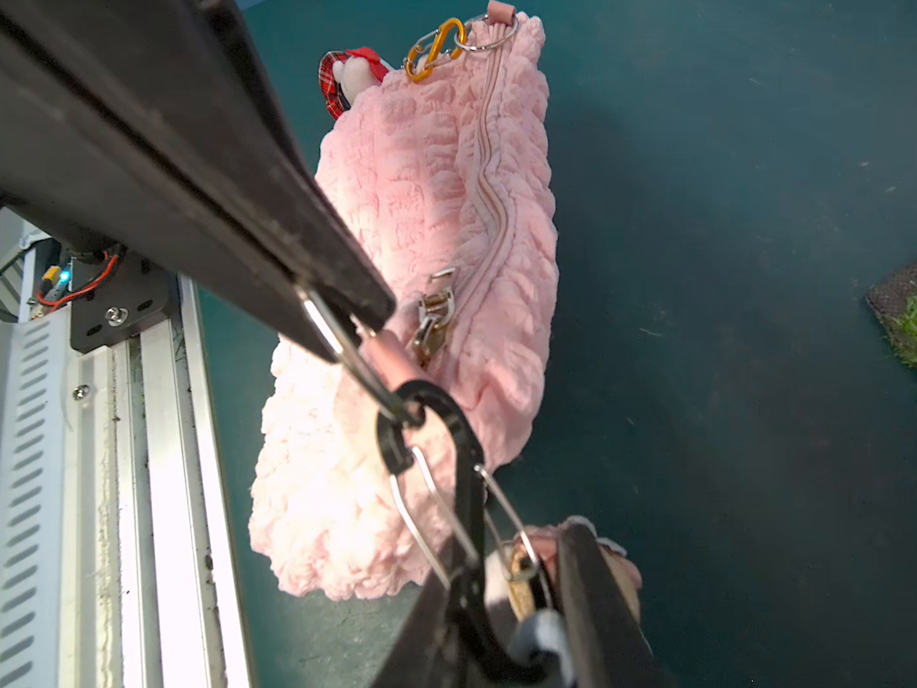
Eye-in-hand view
Along the tool axis, the pink puffy bag at (x=433, y=174) sits beyond the tool tip by 15.0 centimetres.
Relative to the camera, the gold carabiner at (x=416, y=74) sits at a depth of 24.1 centimetres.
The left/right displacement of the pink puffy bag at (x=433, y=174) relative to the tool tip is 3.7 centimetres left.
Looking through the wrist camera, the vertical separation between the gripper's forward line and the gold carabiner at (x=416, y=74) is 9.4 centimetres up.
